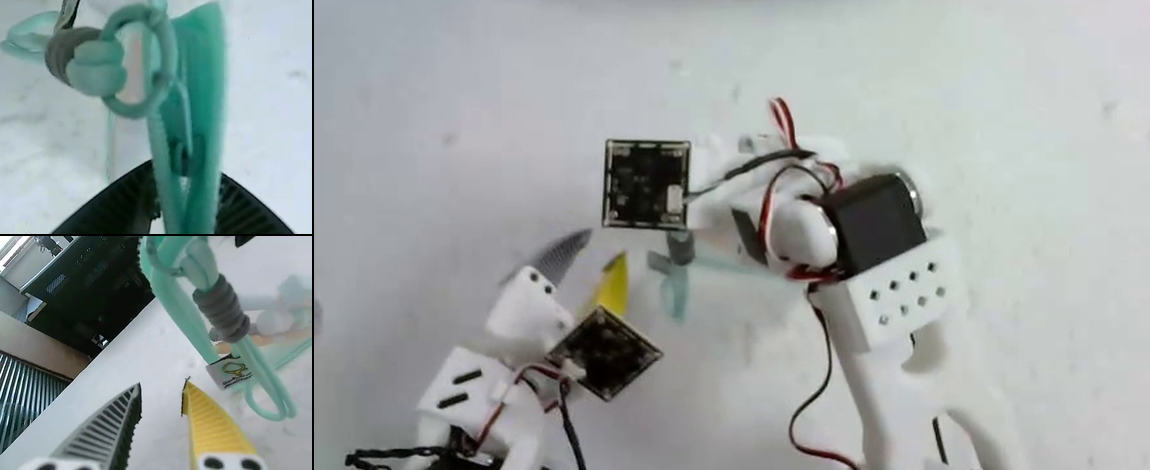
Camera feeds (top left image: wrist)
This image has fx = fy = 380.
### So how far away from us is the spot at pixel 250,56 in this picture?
I'd say 326 mm.

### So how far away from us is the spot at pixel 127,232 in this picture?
I'd say 101 mm.

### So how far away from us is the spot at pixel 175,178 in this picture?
I'd say 112 mm.

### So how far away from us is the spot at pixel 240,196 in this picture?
I'd say 114 mm.

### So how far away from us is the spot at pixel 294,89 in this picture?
I'd say 350 mm.

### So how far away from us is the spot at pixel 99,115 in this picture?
I'd say 289 mm.

